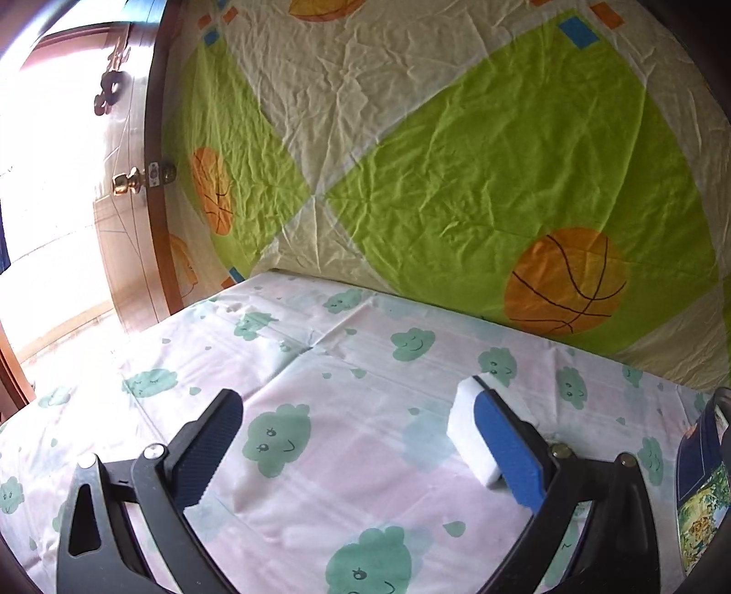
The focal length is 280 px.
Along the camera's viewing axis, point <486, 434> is 9.4 cm out.
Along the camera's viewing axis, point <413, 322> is 33.5 cm out.
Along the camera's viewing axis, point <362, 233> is 33.3 cm out.
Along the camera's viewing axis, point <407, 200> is 28.4 cm out.
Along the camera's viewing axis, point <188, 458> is 6.4 cm out.
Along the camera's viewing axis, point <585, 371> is 24.2 cm out.
